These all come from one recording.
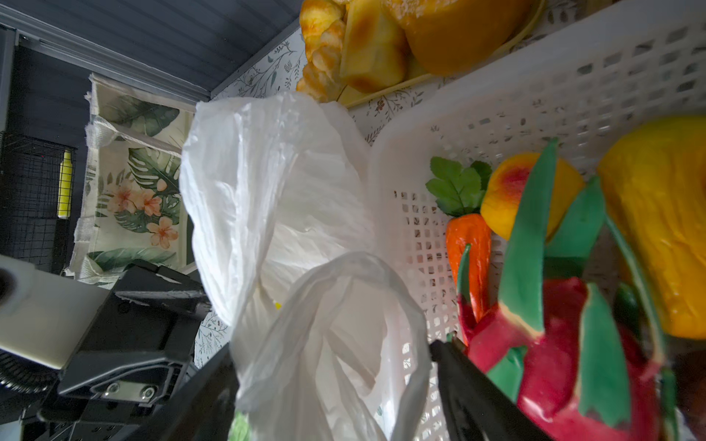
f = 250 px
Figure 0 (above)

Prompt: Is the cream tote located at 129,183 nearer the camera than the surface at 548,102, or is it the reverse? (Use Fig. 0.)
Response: surface at 548,102

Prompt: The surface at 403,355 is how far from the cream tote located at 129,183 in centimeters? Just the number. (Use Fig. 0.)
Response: 37

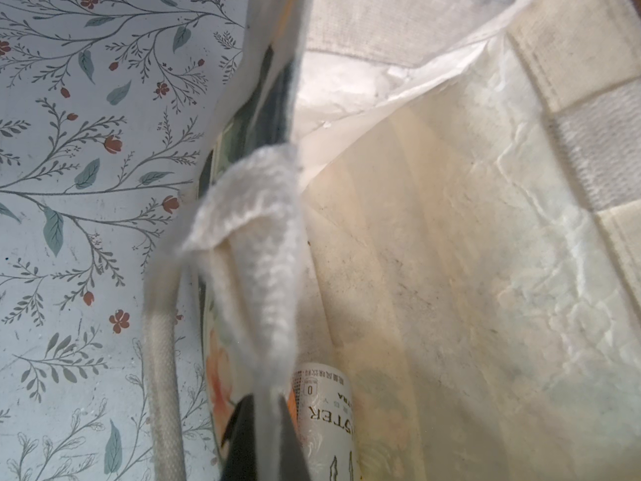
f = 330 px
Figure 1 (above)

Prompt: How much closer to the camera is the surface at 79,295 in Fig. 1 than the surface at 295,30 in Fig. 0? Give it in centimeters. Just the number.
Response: 22

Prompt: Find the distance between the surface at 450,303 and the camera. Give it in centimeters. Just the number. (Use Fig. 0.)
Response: 23

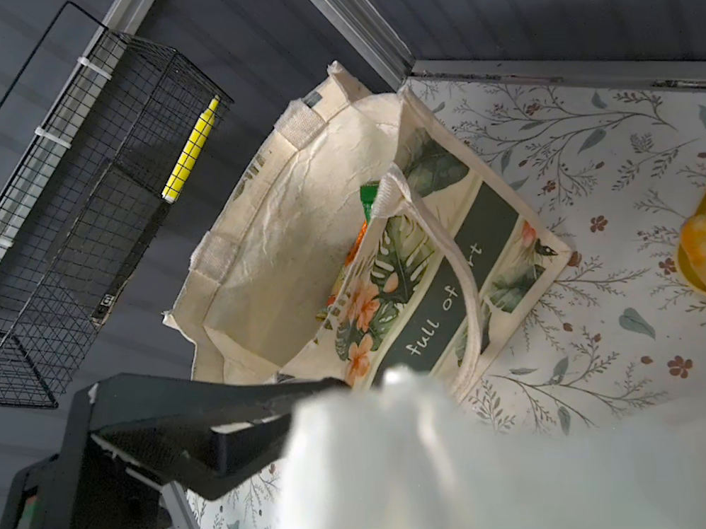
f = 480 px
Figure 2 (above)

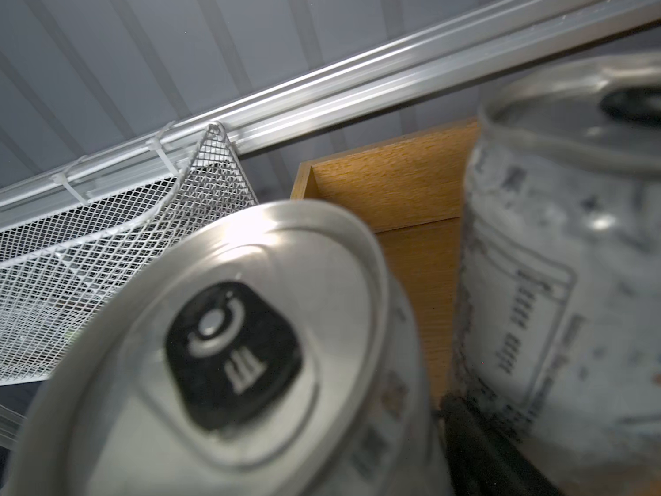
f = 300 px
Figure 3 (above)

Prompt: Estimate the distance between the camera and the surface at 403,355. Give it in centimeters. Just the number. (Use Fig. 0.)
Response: 19

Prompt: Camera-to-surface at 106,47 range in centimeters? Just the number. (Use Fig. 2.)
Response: 55

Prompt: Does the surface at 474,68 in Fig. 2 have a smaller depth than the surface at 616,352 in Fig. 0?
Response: No

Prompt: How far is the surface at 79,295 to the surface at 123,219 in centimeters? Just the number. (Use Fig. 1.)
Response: 7

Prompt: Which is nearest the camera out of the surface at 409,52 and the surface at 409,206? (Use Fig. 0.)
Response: surface at 409,206

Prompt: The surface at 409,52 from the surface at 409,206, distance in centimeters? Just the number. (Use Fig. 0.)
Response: 19

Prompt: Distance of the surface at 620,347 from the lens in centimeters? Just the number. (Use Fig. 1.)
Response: 14

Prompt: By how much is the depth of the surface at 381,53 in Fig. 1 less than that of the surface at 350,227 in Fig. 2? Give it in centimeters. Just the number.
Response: 42

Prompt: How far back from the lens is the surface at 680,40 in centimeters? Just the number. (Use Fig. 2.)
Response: 46

